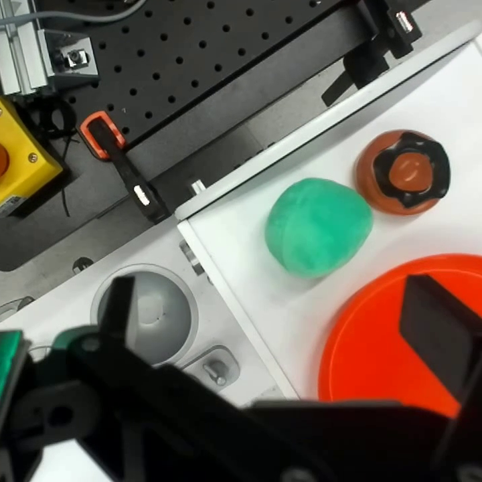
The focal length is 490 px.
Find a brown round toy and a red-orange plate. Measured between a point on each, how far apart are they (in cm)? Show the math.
Brown round toy: pixel (403, 173), depth ≈ 32.9 cm
Red-orange plate: pixel (371, 347), depth ≈ 35.4 cm
Offset in the image plane ≈ 12.3 cm
Depth offset = 35.4 − 32.9 = 2.5 cm
Straight-line distance = √(offset in the image plane² + depth offset²) = √(12.3² + 2.5²) = 12.6 cm
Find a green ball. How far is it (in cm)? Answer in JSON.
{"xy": [318, 228], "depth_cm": 29.8}
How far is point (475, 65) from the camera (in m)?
0.349
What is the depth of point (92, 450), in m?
0.112
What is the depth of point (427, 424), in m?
0.093
